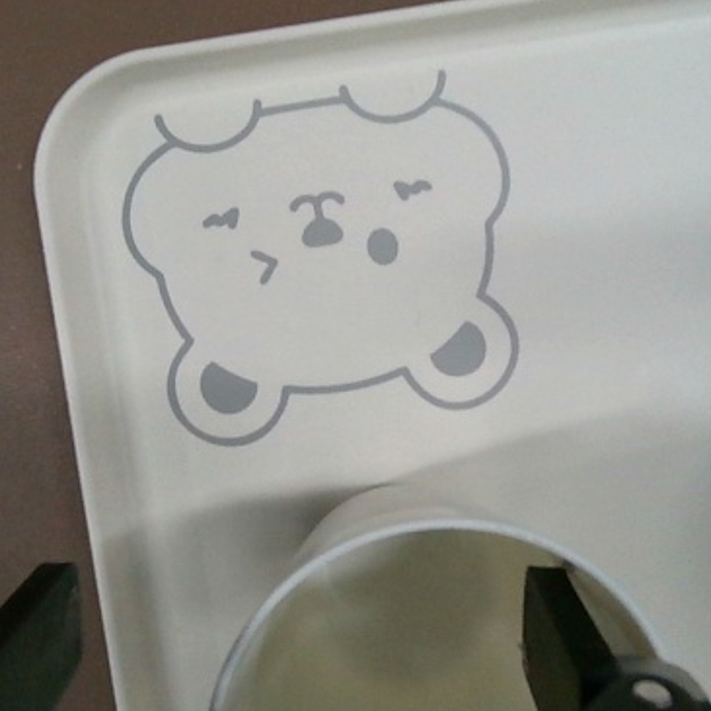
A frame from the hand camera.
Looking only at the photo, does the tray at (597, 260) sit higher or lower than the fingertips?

Higher

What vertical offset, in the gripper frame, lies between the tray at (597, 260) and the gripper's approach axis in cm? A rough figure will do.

Up 8 cm

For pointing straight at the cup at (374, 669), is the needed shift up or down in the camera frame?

Down

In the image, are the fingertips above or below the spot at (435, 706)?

Above

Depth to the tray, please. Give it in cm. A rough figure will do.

About 20 cm

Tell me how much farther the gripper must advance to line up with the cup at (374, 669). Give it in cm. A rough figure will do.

About 3 cm

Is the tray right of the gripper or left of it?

Right

